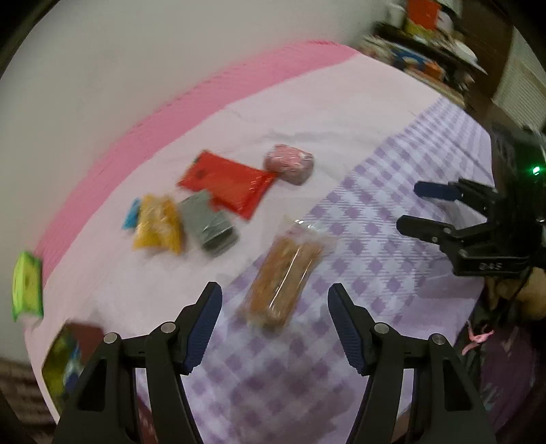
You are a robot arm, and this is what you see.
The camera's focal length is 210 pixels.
Give the depth of the spot at pixel (406, 313) relative to the camera.
Options: 15.7 centimetres | 23.5 centimetres | 10.5 centimetres | 7.0 centimetres

15.7 centimetres

Compute the depth of the spot at pixel (411, 156) in camera coordinates.
Options: 22.2 centimetres | 43.6 centimetres | 31.1 centimetres

22.2 centimetres

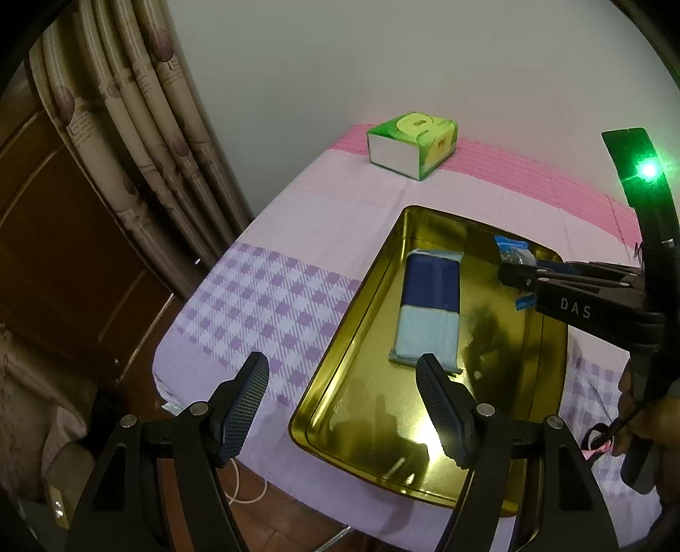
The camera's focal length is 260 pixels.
Give the depth of the spot at pixel (423, 279) relative to the camera.
Options: 23.4 centimetres | 43.6 centimetres

23.4 centimetres

Compute the depth of the spot at pixel (400, 332) in camera coordinates.
Options: 20.9 centimetres | 11.3 centimetres | 6.1 centimetres

20.9 centimetres

